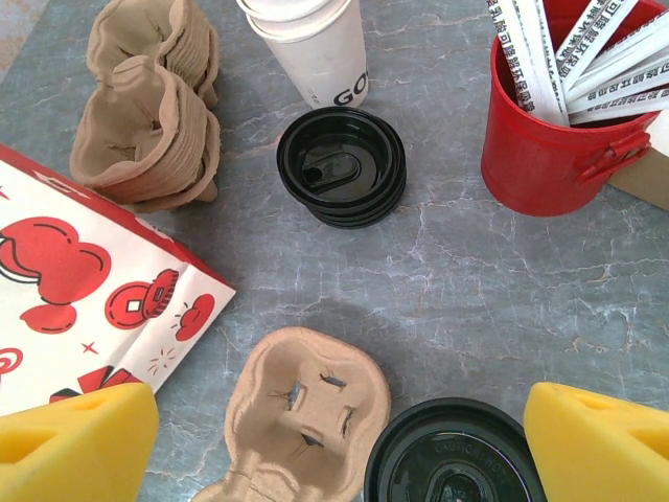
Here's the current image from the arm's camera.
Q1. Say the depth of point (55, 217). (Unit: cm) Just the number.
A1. 21.2

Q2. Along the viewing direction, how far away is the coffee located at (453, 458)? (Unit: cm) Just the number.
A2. 18.4

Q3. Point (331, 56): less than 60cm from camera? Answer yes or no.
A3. Yes

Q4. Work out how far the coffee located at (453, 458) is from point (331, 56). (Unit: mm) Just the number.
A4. 279

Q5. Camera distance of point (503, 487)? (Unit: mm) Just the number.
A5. 175

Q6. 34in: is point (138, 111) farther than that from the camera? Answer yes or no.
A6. No

